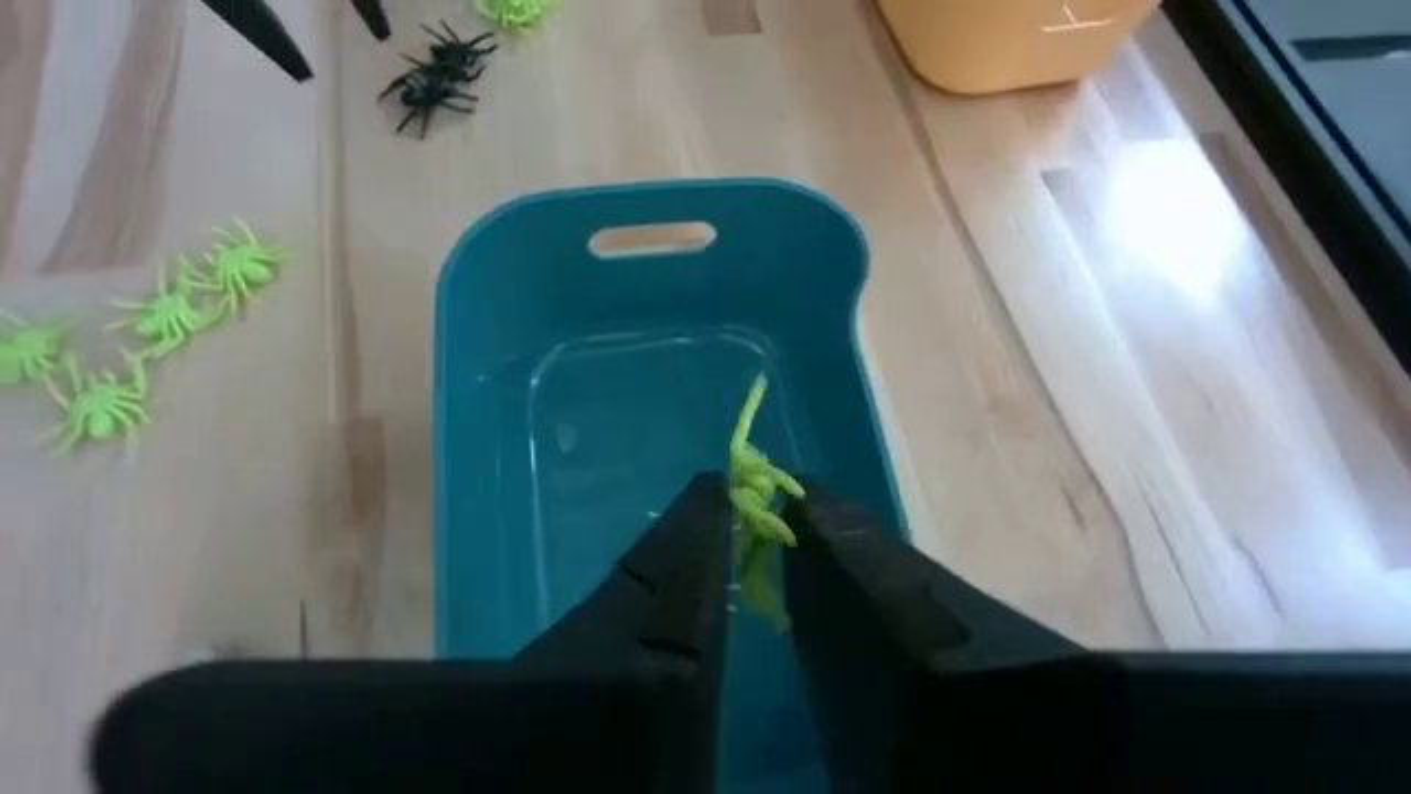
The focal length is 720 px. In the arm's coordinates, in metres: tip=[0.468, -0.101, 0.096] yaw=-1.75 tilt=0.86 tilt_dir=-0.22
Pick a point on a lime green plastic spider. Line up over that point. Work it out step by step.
Lime green plastic spider: pixel (104, 406)
Spot straight below the gripper: (721, 627)
Error right in the picture: about -0.176 m
Error up in the picture: about 0.056 m
Picture right, in the arm's axes = (cos(yaw), sin(yaw)) = (cos(-1.75), sin(-1.75)) = (-0.178, -0.984)
Picture up, in the arm's axes = (-sin(yaw), cos(yaw)) = (0.984, -0.178)
Move = error right * picture right + error up * picture up = -0.176 * (-0.178, -0.984) + 0.056 * (0.984, -0.178) = (0.086, 0.163) m
Target = tip + move = (0.468, -0.101) + (0.086, 0.163) = (0.554, 0.062) m
Distance to move = sqrt(0.086^2 + 0.163^2) = 0.184 m
Already lined up (within 0.02 m)? 0.184 >= 0.02, so no
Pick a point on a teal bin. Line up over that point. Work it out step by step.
Teal bin: pixel (605, 353)
Spot straight below the gripper: (721, 627)
Error right in the picture: about -0.035 m
Error up in the picture: about 0.077 m
Picture right, in the arm's axes = (cos(yaw), sin(yaw)) = (cos(-1.75), sin(-1.75)) = (-0.178, -0.984)
Picture up, in the arm's axes = (-sin(yaw), cos(yaw)) = (0.984, -0.178)
Move = error right * picture right + error up * picture up = -0.035 * (-0.178, -0.984) + 0.077 * (0.984, -0.178) = (0.082, 0.021) m
Target = tip + move = (0.468, -0.101) + (0.082, 0.021) = (0.550, -0.080) m
Distance to move = sqrt(0.082^2 + 0.021^2) = 0.085 m
Already lined up (within 0.02 m)? 0.085 >= 0.02, so no
